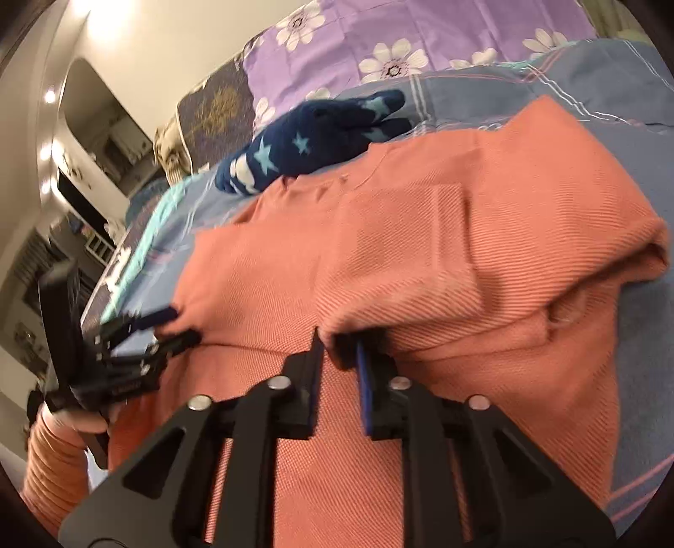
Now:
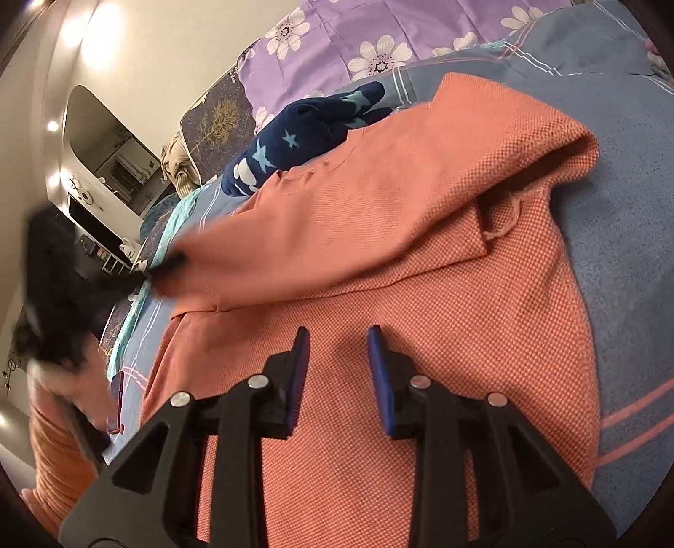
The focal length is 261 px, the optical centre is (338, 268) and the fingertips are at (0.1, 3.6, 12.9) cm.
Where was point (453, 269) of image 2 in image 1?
[510, 353]
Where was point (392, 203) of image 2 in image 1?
[434, 252]
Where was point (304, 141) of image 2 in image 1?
[316, 147]
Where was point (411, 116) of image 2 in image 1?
[448, 137]
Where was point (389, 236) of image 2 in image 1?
[432, 295]
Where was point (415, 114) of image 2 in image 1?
[453, 136]
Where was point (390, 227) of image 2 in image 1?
[434, 284]
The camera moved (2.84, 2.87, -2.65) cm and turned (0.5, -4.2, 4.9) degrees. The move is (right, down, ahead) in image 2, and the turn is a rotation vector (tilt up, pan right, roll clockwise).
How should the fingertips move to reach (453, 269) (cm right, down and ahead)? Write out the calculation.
Match in image 1: (510, 353)
Lens distortion: too large to triangulate
Depth ≈ 10.7 cm
Right of the camera ≈ 5.1 cm
Down from the camera ≈ 0.1 cm
Offset = (right, down, depth) - fingertips = (5.1, 0.1, 10.7) - (0.1, 3.6, 12.9) = (5.0, -3.5, -2.2) cm
Between the fingers? no
